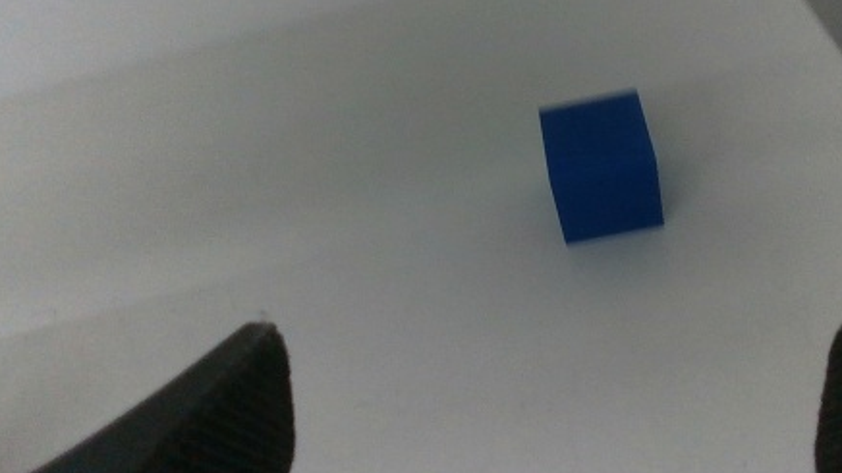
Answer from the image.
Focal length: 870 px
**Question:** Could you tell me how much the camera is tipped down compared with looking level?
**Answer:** 47°

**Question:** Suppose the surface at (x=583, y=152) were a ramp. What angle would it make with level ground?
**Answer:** 0°

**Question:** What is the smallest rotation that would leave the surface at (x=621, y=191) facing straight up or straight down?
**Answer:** 87°

